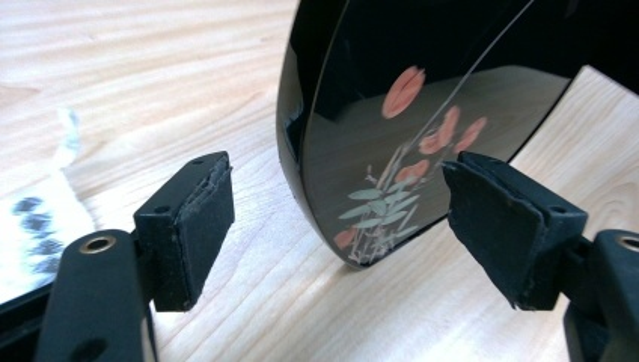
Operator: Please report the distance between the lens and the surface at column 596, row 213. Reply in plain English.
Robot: The depth of the surface at column 596, row 213 is 25.3 cm.
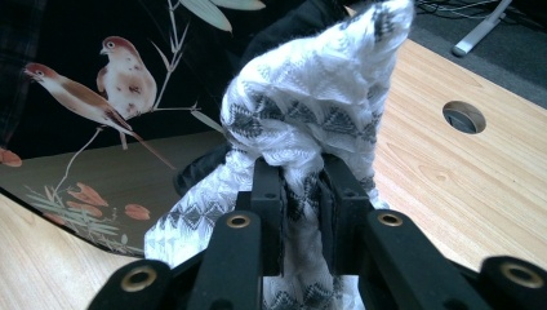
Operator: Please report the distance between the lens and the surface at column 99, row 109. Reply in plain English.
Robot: The depth of the surface at column 99, row 109 is 11.2 cm.
